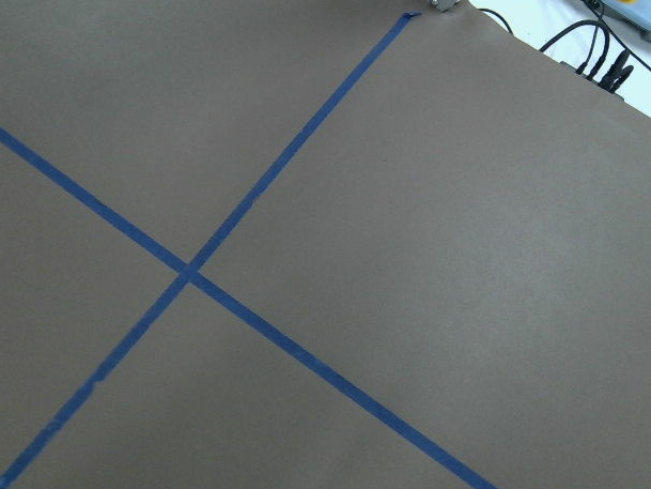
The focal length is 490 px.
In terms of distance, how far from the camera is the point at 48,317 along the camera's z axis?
36.7cm

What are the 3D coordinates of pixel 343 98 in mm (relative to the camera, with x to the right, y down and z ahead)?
(17, -137, 467)

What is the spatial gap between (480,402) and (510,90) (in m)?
0.30

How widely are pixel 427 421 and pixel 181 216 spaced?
9.92 inches

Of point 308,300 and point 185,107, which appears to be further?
point 185,107

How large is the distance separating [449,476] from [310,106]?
13.01 inches

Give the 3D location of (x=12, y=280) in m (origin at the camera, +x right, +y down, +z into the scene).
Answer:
(-0.237, 0.028, 0.374)

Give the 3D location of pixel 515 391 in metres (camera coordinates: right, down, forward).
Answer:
(0.149, 0.115, 0.385)

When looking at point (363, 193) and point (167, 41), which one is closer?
point (363, 193)

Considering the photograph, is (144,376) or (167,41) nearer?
(144,376)

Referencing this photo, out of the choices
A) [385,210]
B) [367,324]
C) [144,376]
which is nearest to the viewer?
[144,376]

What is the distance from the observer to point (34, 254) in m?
0.38

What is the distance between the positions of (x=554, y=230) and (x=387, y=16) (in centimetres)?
27.2

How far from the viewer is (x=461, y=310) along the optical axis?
1.326 ft

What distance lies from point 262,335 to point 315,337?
0.04 metres

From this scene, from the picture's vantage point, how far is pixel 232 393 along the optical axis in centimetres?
36.2

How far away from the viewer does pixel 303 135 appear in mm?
448

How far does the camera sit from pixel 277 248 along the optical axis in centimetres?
40.6

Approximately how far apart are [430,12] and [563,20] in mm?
277

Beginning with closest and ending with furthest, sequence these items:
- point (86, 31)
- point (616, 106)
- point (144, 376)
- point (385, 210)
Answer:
point (144, 376) < point (385, 210) < point (86, 31) < point (616, 106)

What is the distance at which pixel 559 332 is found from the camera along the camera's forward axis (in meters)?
0.41

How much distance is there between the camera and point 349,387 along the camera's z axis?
1.223 feet

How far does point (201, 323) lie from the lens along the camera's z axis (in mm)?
378
